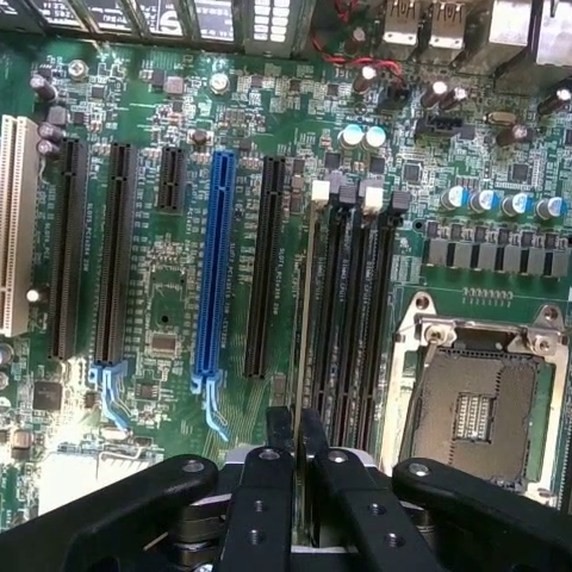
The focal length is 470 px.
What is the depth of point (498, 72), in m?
0.187
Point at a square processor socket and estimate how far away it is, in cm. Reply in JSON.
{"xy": [482, 406], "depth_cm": 20.0}
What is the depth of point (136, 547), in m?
0.090
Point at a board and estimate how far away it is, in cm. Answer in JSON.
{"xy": [159, 310], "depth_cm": 19.6}
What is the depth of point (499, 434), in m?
0.200
